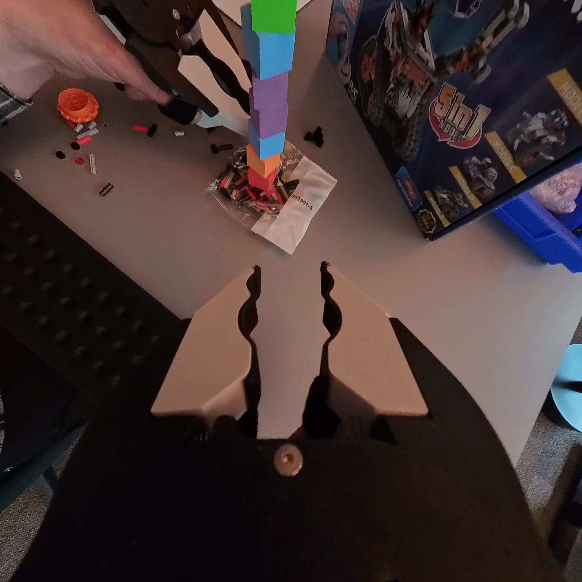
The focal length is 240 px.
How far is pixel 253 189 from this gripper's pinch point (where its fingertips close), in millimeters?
180

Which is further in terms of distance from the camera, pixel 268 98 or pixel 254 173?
pixel 254 173

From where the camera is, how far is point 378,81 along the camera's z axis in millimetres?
283

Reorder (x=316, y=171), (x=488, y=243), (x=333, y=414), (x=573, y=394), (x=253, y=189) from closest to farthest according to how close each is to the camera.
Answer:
(x=333, y=414) < (x=253, y=189) < (x=316, y=171) < (x=488, y=243) < (x=573, y=394)

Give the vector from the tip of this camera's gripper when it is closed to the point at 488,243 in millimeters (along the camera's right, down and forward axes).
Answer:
(268, -50, 179)

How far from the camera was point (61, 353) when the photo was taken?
0.720ft

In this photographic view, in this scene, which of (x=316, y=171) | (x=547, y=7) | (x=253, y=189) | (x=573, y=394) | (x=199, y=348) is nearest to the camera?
(x=199, y=348)

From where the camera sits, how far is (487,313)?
1.019ft

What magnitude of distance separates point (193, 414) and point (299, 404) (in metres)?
0.22

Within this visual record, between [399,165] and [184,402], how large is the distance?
34.7 cm

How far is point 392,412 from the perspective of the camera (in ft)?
0.20

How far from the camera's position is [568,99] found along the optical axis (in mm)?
152

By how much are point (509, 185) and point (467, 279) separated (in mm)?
143

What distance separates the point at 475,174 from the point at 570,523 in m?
1.55

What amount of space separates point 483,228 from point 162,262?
16.25 inches

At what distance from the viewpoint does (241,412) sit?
7.5cm

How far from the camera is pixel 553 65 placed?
152mm

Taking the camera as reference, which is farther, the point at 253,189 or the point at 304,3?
the point at 304,3

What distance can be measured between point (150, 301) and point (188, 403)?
0.21 meters

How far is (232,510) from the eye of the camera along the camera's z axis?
0.140 ft

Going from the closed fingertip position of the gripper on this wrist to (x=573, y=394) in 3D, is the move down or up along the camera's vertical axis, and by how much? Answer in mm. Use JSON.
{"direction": "down", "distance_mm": 456}

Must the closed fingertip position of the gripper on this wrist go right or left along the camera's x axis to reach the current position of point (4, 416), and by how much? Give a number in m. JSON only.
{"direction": "left", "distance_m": 0.389}

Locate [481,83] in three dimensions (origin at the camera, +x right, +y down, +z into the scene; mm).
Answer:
(148, -162, 190)

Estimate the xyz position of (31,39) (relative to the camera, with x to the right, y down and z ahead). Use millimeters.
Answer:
(-189, -184, 179)

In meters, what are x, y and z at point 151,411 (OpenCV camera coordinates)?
(-0.035, 0.030, 0.062)

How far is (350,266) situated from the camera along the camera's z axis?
297 millimetres

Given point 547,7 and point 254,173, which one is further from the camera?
point 254,173
